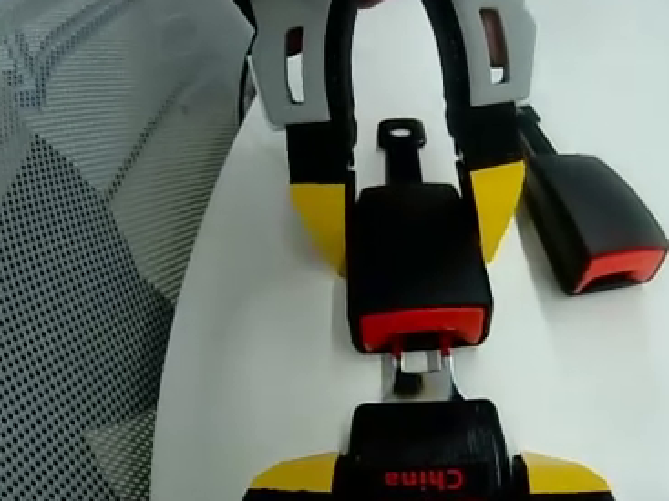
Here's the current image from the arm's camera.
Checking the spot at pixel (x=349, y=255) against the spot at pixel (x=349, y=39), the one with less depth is the spot at pixel (x=349, y=39).
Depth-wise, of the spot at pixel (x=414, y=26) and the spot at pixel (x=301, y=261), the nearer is the spot at pixel (x=301, y=261).
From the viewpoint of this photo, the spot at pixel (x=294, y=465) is 9.5 centimetres away.
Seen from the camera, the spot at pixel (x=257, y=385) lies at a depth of 14.9 centimetres.
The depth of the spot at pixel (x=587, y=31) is 33.6 centimetres.
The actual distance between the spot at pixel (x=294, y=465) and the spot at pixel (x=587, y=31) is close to 50.6 centimetres.
